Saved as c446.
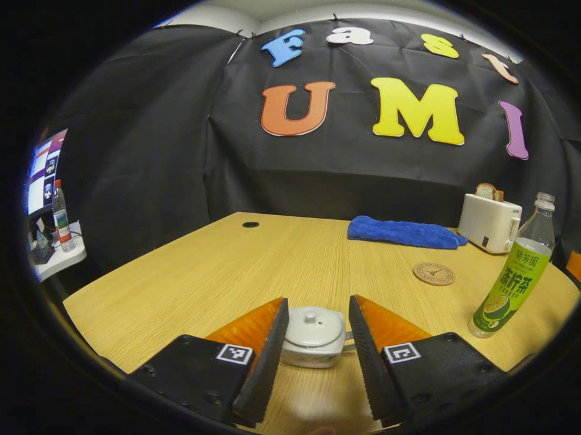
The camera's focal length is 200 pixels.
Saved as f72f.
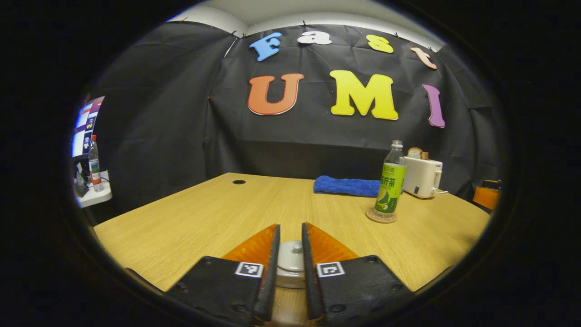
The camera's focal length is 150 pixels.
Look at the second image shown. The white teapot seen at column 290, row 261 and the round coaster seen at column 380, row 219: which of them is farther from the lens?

Between the white teapot seen at column 290, row 261 and the round coaster seen at column 380, row 219, the greater distance from the camera belongs to the round coaster.

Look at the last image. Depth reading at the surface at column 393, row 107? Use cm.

The surface at column 393, row 107 lies at roughly 52.7 cm from the camera.

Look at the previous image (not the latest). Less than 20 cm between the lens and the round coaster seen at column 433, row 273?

No.

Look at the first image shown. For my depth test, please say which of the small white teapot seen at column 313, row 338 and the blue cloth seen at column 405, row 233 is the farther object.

Ranking the small white teapot seen at column 313, row 338 and the blue cloth seen at column 405, row 233 by depth, the farther comes out as the blue cloth.

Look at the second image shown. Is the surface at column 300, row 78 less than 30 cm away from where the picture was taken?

No.

